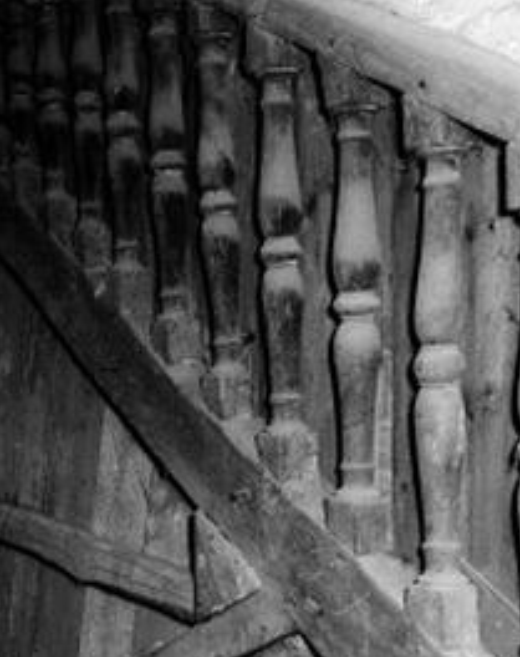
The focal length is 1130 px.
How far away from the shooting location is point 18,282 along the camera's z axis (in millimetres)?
3159

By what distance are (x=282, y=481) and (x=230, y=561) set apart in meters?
0.23

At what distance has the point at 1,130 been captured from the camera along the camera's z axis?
125 inches

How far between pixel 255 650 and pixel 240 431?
0.43 meters

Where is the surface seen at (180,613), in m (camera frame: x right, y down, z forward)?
(-0.18, 0.63, 2.45)

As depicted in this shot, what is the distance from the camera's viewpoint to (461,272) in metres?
1.79

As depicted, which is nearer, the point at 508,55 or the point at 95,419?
the point at 508,55

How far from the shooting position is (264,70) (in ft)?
7.02

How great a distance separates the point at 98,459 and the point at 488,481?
1.40 m

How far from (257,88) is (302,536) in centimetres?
87

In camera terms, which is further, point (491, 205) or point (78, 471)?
point (78, 471)

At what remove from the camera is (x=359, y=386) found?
1.94 meters

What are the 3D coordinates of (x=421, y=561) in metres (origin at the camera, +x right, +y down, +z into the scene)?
(0.26, 0.38, 1.82)

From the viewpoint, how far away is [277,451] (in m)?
2.09

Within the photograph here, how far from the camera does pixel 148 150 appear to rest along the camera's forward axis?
2.52 metres

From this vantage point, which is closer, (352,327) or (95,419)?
(352,327)

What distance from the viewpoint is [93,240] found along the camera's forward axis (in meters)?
2.73

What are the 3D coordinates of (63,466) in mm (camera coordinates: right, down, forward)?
(-543, 383, 3085)

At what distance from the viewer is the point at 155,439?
2430 mm

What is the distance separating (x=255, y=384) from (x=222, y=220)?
13.4 inches

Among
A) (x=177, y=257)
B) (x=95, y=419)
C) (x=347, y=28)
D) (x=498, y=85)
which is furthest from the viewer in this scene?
(x=95, y=419)

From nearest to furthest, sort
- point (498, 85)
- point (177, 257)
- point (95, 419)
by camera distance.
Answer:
1. point (498, 85)
2. point (177, 257)
3. point (95, 419)

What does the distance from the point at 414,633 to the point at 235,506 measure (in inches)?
21.3
